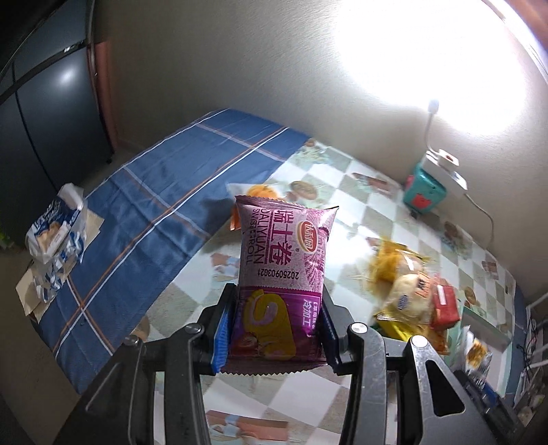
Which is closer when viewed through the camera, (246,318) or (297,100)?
(246,318)

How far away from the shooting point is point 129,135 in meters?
0.905

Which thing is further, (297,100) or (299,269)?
(297,100)

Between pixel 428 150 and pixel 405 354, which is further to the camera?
pixel 428 150

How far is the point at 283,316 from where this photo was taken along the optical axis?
8.5cm

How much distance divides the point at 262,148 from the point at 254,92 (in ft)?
0.656

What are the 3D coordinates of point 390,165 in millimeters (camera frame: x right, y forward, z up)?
(284, 431, 169)

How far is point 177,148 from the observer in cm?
40.4

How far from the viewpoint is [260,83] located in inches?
17.51

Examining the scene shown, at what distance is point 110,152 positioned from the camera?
969mm

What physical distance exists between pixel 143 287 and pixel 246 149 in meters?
0.338

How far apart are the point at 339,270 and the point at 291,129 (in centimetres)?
39.2

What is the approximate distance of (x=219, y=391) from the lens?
180 mm

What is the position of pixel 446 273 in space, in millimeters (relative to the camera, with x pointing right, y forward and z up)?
(348, 312, -77)

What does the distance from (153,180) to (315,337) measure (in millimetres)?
385

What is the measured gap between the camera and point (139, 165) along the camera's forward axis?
0.359 m

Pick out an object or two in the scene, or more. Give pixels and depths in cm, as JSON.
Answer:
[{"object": "purple roll pack", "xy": [283, 274], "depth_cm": 9.1}]

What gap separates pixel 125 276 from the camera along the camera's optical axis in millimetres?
235
